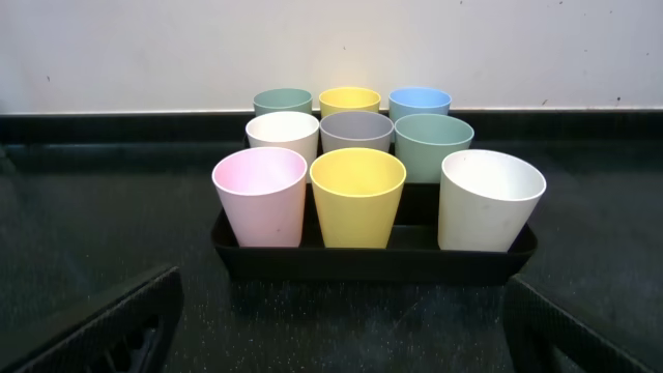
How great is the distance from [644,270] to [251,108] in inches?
18.44

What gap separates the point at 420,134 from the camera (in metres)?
0.366

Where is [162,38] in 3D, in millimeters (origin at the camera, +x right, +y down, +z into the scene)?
(-212, -195, 437)

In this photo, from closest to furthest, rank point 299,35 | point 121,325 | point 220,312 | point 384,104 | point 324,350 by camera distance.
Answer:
1. point 121,325
2. point 324,350
3. point 220,312
4. point 299,35
5. point 384,104

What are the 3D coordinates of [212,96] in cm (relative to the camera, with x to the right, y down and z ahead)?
(-15.8, -12.9, 47.7)

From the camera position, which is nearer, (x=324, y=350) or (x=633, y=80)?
(x=324, y=350)

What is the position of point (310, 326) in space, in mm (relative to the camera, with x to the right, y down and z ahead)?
(-10, 104, 251)

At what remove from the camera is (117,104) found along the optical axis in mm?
485

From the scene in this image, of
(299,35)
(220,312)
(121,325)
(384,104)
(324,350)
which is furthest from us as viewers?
(384,104)

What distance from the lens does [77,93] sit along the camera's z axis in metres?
0.478

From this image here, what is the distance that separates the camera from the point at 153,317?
0.083 meters

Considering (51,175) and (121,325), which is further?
(51,175)

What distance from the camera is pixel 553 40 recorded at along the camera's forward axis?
0.427 m

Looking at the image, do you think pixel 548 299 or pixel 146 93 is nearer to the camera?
pixel 548 299

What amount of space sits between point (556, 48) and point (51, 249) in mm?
628

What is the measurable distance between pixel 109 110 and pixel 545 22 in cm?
60.4

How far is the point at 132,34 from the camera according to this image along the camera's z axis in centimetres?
43.4

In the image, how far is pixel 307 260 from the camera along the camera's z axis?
0.268 meters

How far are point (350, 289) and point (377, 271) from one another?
2.7 centimetres

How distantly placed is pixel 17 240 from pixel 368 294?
0.356m

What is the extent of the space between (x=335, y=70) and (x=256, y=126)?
15.8 centimetres

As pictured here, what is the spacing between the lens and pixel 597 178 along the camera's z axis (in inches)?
16.19

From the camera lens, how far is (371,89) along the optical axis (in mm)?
465
